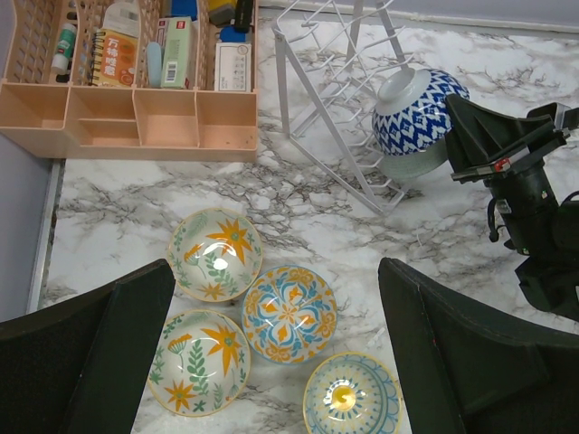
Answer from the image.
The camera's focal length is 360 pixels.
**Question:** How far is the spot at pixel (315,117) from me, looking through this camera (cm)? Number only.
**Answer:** 57.3

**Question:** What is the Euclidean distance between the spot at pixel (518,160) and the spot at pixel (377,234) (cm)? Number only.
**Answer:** 22.3

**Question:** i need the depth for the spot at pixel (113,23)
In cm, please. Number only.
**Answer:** 54.4

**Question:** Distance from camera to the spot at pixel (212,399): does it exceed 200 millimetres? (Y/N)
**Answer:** Y.

